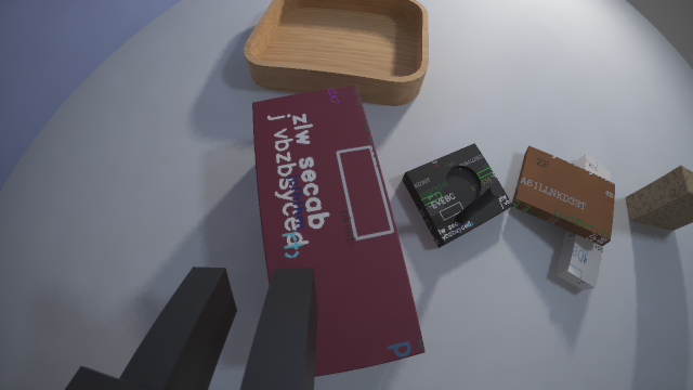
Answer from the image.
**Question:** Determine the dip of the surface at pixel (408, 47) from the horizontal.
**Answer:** approx. 0 deg

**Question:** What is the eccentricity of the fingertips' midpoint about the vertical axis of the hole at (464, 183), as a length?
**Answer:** approx. 5.6 inches

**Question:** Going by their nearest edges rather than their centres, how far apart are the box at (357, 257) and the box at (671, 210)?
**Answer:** approx. 10.4 inches

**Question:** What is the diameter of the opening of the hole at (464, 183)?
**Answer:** approx. 1.1 inches

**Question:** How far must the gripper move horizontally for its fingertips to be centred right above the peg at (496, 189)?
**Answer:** approx. 4.8 inches

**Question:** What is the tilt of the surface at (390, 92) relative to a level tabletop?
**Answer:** approx. 90 deg

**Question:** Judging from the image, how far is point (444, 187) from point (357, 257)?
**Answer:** approx. 3.7 inches

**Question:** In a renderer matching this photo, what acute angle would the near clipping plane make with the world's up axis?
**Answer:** approx. 69 deg

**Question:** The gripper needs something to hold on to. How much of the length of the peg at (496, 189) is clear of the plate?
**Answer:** approx. 2.1 inches

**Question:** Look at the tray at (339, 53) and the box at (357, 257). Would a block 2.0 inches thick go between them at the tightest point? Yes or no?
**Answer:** no

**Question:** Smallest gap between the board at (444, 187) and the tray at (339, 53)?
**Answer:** approx. 2.3 inches

